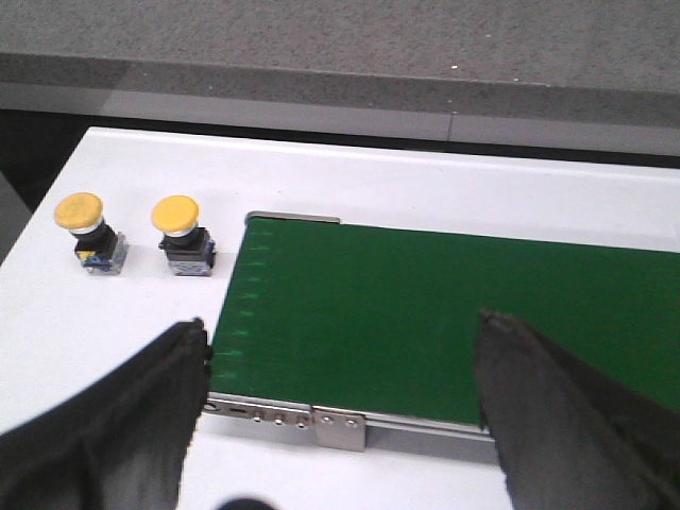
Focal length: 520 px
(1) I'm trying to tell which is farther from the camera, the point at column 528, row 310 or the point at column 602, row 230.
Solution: the point at column 602, row 230
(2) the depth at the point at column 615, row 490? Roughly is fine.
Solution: about 68 mm
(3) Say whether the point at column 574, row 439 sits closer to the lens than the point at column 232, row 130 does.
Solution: yes
